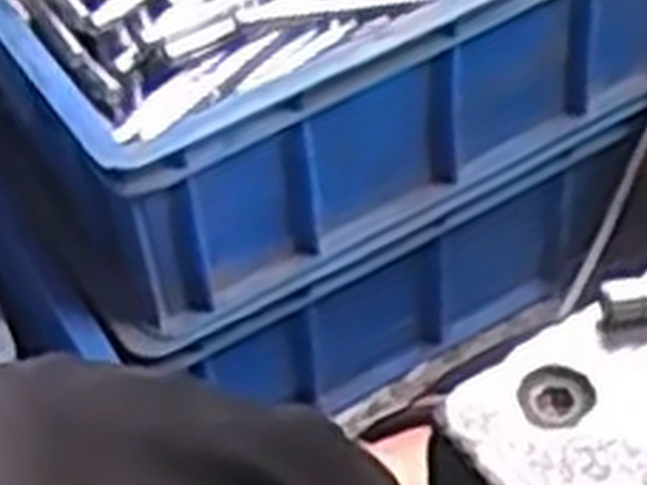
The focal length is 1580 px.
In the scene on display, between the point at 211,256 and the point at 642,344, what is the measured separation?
0.427 metres

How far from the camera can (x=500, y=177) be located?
0.947 metres

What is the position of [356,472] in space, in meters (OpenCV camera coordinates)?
(0.015, 0.104, 0.722)

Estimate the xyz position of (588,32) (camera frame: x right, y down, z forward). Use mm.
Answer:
(154, -122, 911)

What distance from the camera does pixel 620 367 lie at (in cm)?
46.1

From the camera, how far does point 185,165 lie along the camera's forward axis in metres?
0.774

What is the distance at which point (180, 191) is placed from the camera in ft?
2.699

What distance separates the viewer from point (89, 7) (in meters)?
0.852

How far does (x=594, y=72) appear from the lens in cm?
93.4

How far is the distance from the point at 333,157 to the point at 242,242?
7.0 centimetres

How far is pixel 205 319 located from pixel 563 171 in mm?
251

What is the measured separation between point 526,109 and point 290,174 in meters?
0.166

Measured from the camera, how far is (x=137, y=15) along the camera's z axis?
0.835 m

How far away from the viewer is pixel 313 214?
86.4 cm

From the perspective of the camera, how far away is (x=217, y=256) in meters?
0.865

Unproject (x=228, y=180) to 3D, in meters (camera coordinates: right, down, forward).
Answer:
(-0.050, -0.033, 0.837)

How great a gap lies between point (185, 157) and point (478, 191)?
0.758 feet

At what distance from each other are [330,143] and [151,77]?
100 mm
